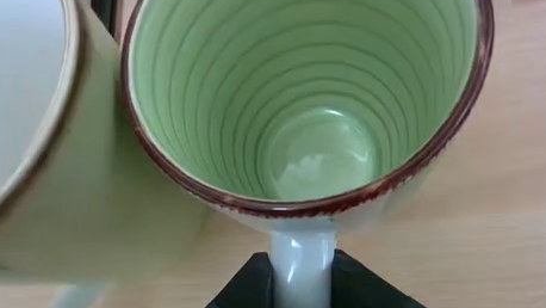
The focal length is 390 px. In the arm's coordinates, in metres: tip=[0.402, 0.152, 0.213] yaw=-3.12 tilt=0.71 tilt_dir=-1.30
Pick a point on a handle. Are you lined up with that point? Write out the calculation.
Handle: at (301, 247)
Going straight down, the gripper lands at: (297, 270)
Offset right in the image: about 0.003 m
Offset up in the image: about 0.003 m
Image right, in the arm's axes = (cos(yaw), sin(yaw)) = (cos(-3.12), sin(-3.12)) = (-1.000, -0.022)
Image up, in the arm's axes = (-sin(yaw), cos(yaw)) = (0.022, -1.000)
Move = offset right * image right + offset up * image up = 0.003 * (-1.000, -0.022) + 0.003 * (0.022, -1.000) = (-0.003, -0.003) m
New position = tip + move = (0.402, 0.152) + (-0.003, -0.003) = (0.399, 0.149) m
Distance to move = sqrt((-0.003)^2 + (-0.003)^2) = 0.004 m
Lined up (within 0.02 m)? 0.004 < 0.02, so yes
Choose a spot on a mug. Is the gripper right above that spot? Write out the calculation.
Mug: at (25, 196)
Going straight down, the gripper lands at: (297, 270)
Offset right in the image: about -0.048 m
Offset up in the image: about 0.008 m
Image right, in the arm's axes = (cos(yaw), sin(yaw)) = (cos(-3.12), sin(-3.12)) = (-1.000, -0.022)
Image up, in the arm's axes = (-sin(yaw), cos(yaw)) = (0.022, -1.000)
Move = offset right * image right + offset up * image up = -0.048 * (-1.000, -0.022) + 0.008 * (0.022, -1.000) = (0.048, -0.007) m
New position = tip + move = (0.402, 0.152) + (0.048, -0.007) = (0.450, 0.145) m
Distance to move = sqrt(0.048^2 + (-0.007)^2) = 0.049 m
Lined up (within 0.02 m)? 0.049 >= 0.02, so no
